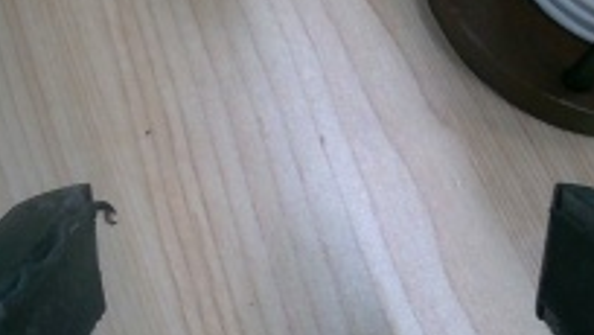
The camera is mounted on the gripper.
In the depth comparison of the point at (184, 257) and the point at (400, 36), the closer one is the point at (184, 257).
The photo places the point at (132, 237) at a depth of 159 mm.
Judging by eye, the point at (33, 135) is 168 mm from the camera.
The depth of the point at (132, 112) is 173 mm.
